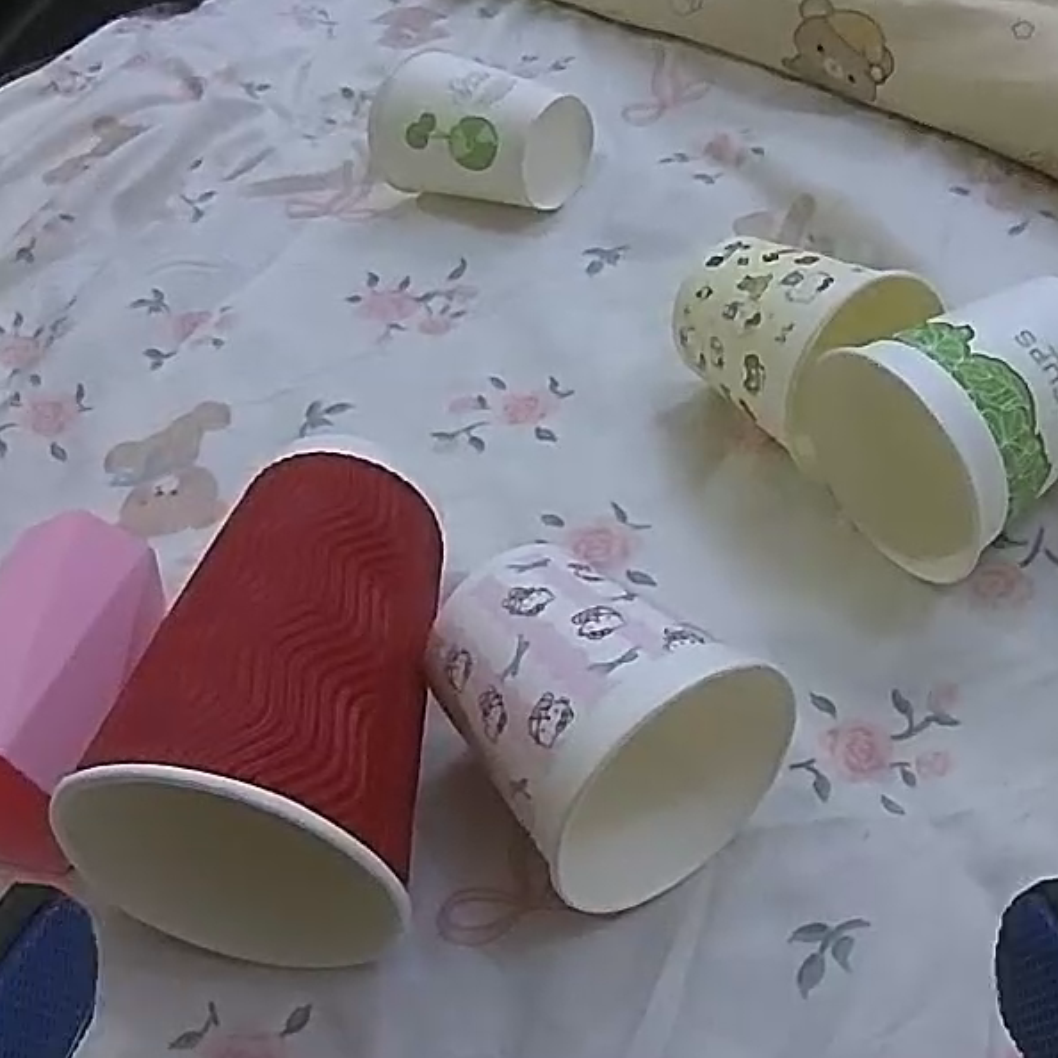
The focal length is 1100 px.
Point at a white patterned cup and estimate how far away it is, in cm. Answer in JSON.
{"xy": [610, 724], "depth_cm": 22.1}
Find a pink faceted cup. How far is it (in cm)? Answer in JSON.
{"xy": [22, 688], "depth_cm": 26.4}
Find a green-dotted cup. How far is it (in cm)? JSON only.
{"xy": [476, 130], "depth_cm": 43.1}
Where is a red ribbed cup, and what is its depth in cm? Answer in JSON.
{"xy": [262, 715], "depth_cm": 22.6}
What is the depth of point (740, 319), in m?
0.324
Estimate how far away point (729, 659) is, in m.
0.231
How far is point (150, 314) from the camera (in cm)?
44.6
